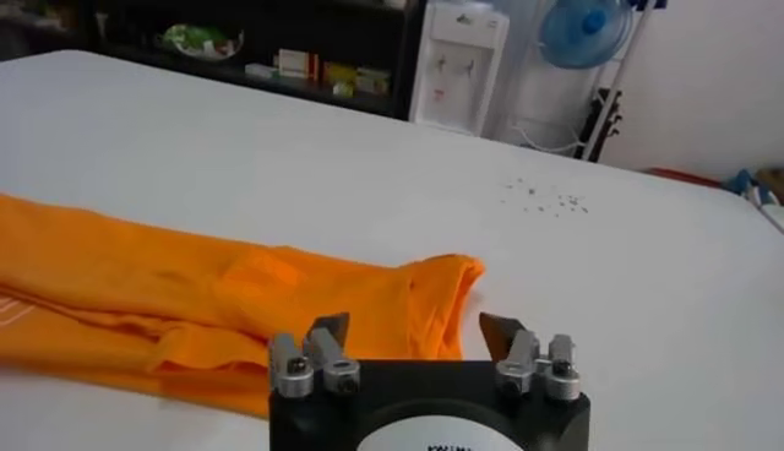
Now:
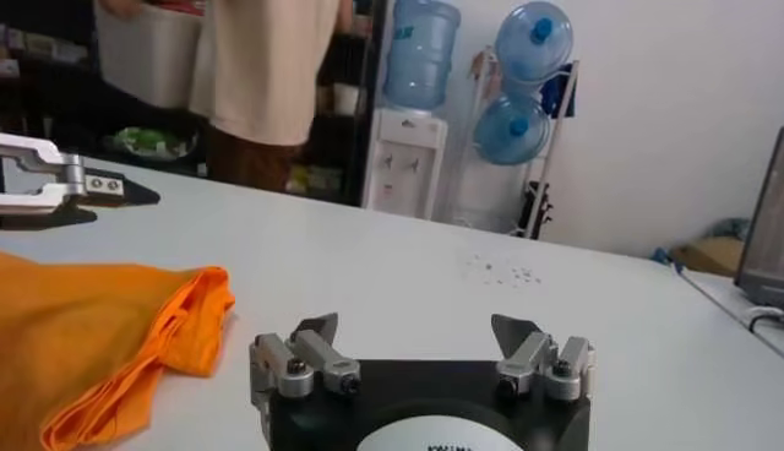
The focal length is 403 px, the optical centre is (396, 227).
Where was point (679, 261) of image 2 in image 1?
[766, 185]
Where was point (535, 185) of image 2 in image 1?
[605, 93]
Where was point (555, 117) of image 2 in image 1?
[641, 8]
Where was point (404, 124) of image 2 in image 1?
[460, 20]
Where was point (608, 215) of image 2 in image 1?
[686, 129]
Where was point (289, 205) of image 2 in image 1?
[326, 116]
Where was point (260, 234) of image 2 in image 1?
[293, 150]
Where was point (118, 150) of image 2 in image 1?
[167, 49]
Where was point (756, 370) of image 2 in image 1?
out of view
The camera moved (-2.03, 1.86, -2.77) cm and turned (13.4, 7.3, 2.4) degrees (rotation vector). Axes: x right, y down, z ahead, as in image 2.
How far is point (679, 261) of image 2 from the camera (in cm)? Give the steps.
In image 1: (766, 185)
Lens distortion: small
With the camera's turn undone = (766, 185) rotated by (-13.4, -7.3, -2.4) degrees = (681, 266)
Disparity in y = 266 - 261 = 5 px, too small to triangulate
Depth ≈ 190.7 cm
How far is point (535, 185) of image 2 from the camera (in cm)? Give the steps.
In image 1: (605, 93)
Lens distortion: small
With the camera's turn undone = (605, 93) rotated by (-13.4, -7.3, -2.4) degrees = (532, 189)
Disparity in y = 189 - 185 = 4 px, too small to triangulate
Depth ≈ 186.8 cm
